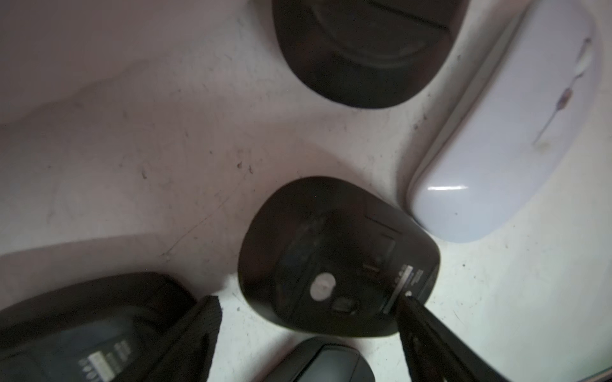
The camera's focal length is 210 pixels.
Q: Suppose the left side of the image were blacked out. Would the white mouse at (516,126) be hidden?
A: no
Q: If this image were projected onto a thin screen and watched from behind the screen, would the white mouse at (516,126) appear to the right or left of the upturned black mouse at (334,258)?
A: left
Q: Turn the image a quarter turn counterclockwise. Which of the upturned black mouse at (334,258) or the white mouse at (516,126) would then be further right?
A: the upturned black mouse
